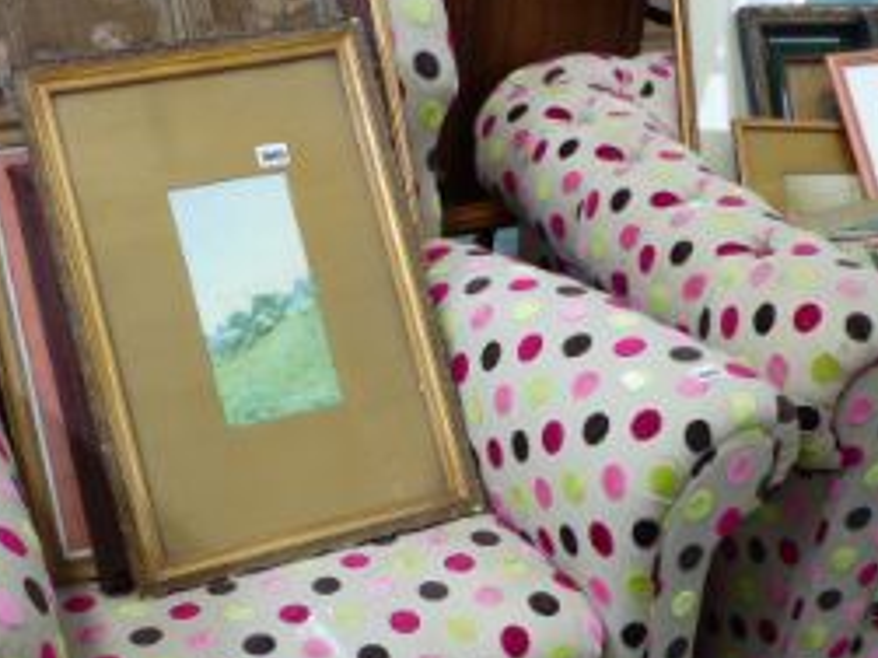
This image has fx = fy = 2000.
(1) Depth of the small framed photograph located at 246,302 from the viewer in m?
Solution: ~2.09 m
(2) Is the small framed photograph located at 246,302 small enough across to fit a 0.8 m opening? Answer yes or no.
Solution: Yes
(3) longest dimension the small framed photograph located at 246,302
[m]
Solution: ~0.54 m
